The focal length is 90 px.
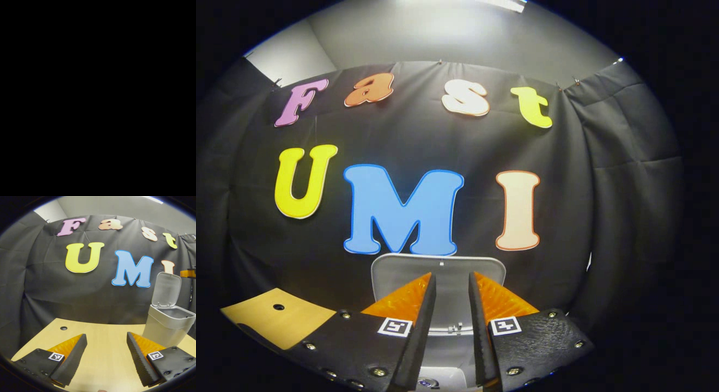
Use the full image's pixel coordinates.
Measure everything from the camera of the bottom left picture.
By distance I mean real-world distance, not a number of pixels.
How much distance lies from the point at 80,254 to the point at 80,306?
460mm

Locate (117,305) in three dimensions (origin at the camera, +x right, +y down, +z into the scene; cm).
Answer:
(15.1, 10.2, 67.5)

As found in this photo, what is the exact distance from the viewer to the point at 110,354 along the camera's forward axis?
14.59 inches

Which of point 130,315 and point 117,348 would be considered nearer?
point 117,348

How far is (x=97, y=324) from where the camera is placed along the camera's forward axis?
2.315 feet

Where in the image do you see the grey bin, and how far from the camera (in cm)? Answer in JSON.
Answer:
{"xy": [168, 324], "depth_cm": 23.3}

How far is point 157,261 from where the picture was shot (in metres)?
0.587

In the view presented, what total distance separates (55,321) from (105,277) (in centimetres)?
59.9

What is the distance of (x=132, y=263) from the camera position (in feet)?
1.979

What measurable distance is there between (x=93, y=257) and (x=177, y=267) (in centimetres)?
84.0

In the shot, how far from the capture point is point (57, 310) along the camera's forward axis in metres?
0.698

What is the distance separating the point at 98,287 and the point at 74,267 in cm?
25.4

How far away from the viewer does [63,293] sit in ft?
2.166

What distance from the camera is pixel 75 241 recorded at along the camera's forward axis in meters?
0.568

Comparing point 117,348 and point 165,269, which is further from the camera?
point 165,269

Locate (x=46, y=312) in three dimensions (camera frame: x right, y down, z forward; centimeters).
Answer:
(-48.8, 18.9, 70.3)

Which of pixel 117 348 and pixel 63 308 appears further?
pixel 63 308

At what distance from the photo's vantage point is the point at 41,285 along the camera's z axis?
2.120 feet
